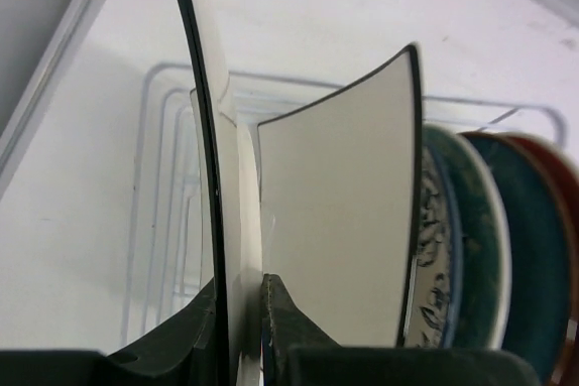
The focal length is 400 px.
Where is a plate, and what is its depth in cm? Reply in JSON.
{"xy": [540, 300], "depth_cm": 19.3}
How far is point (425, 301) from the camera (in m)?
0.20
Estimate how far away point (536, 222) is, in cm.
20.2
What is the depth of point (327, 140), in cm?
25.2
